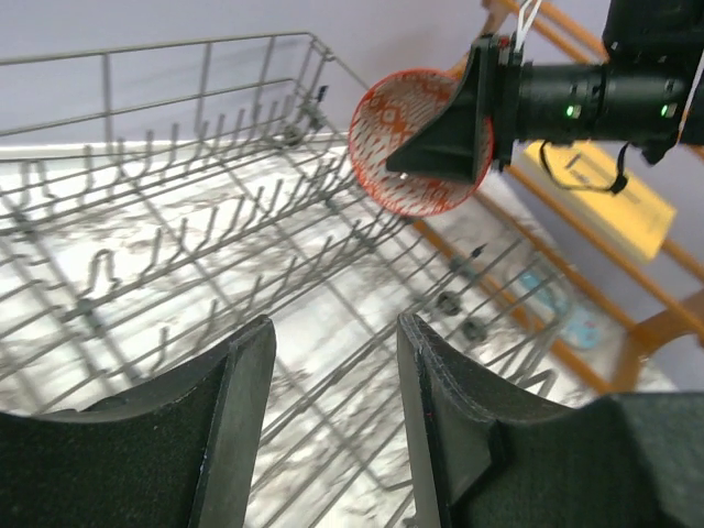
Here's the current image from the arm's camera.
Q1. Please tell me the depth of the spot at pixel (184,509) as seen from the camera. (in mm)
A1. Close to 71 millimeters.

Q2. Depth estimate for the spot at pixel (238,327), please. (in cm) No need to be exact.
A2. About 46 centimeters.

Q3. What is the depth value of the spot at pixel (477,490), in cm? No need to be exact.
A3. 6 centimeters from the camera.

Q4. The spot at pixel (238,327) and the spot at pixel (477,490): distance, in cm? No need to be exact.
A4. 42 centimeters

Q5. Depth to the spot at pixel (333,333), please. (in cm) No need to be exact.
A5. Estimated at 50 centimeters.

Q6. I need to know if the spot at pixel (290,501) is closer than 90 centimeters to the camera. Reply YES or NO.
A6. YES

